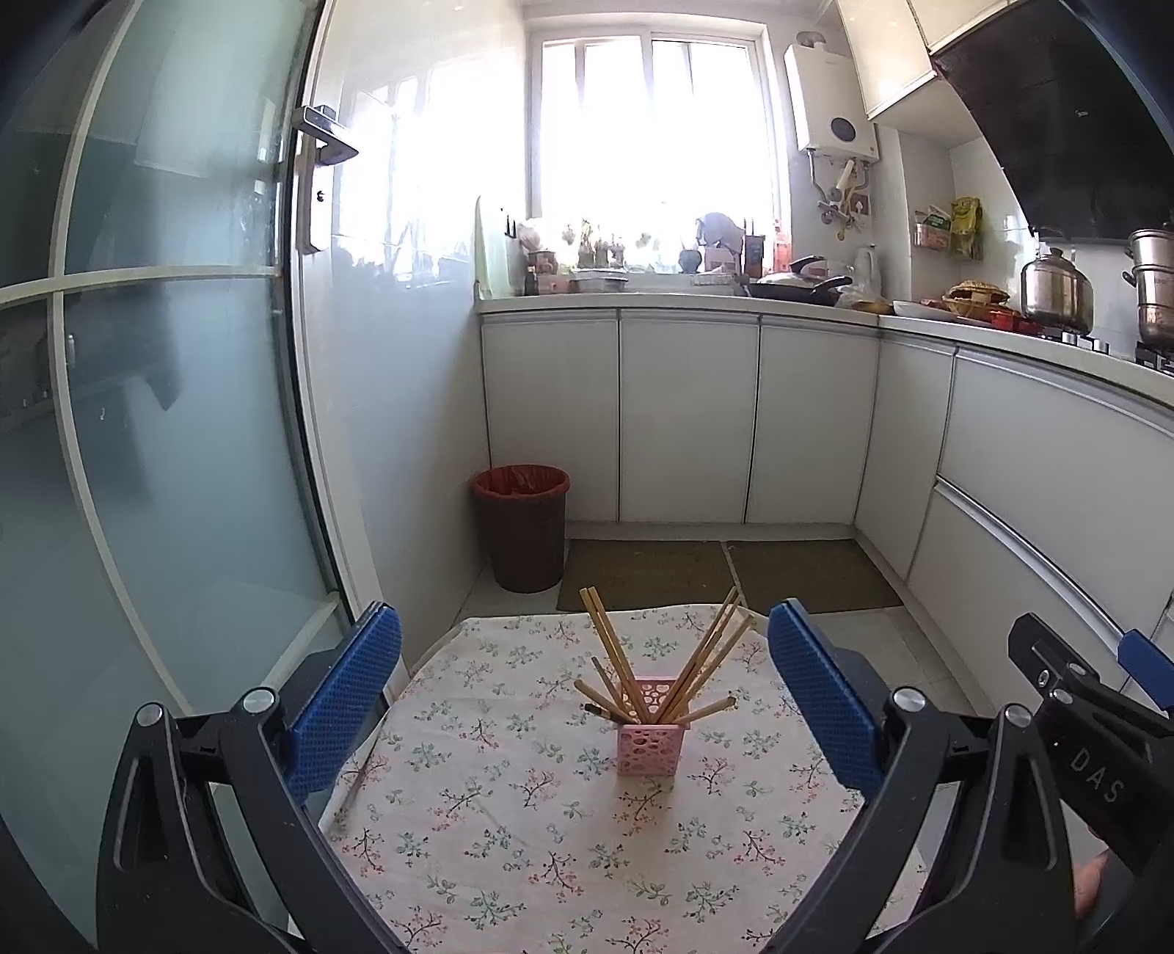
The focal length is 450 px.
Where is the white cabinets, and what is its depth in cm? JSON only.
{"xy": [690, 418], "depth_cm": 127.6}
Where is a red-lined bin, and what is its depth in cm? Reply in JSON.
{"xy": [521, 529], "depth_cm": 114.1}
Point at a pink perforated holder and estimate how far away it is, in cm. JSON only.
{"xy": [650, 748], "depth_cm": 41.2}
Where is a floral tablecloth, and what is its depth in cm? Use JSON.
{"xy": [513, 829], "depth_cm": 36.3}
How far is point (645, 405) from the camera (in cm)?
127.5
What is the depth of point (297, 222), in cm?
32.8
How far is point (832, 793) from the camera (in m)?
0.365
